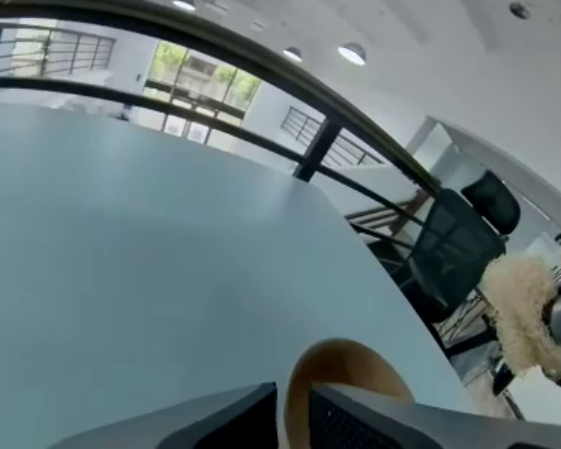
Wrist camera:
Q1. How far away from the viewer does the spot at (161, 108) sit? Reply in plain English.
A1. From where the picture was taken, the spot at (161, 108) is about 0.564 m away.

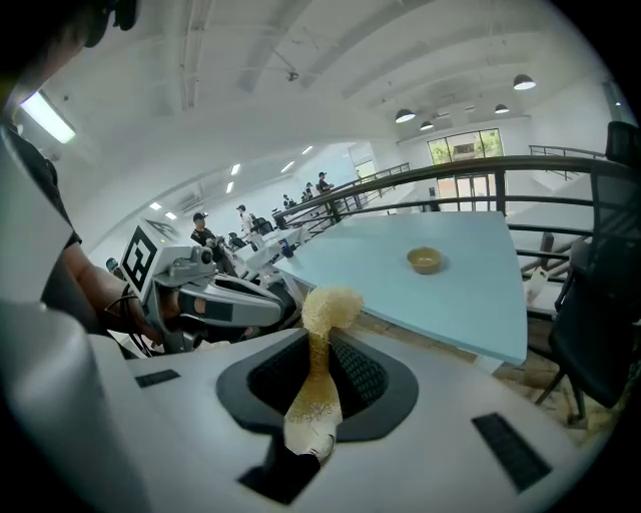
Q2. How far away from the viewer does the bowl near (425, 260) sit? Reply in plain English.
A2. From where the picture was taken, the bowl near (425, 260) is about 0.460 m away.

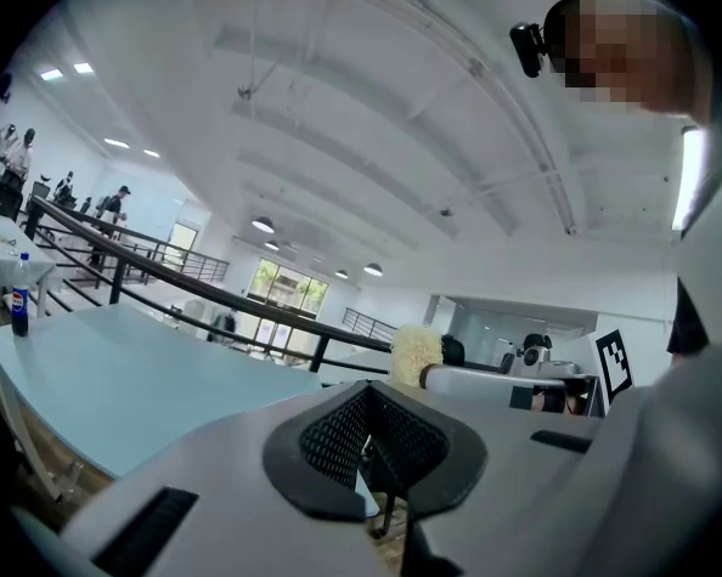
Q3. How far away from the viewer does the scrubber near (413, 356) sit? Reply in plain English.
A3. From where the picture was taken, the scrubber near (413, 356) is about 0.135 m away.

